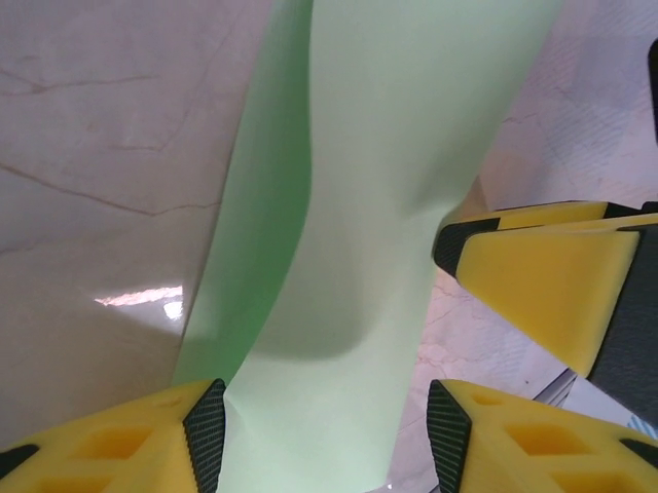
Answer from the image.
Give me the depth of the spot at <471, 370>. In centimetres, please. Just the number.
24
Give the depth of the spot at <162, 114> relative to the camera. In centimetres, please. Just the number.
7
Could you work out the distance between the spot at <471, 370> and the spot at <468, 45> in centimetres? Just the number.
18
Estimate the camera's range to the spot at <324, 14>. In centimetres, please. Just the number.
8
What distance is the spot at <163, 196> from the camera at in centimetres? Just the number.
7
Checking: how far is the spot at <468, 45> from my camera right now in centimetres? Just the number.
12
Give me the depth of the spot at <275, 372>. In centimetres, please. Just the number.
12
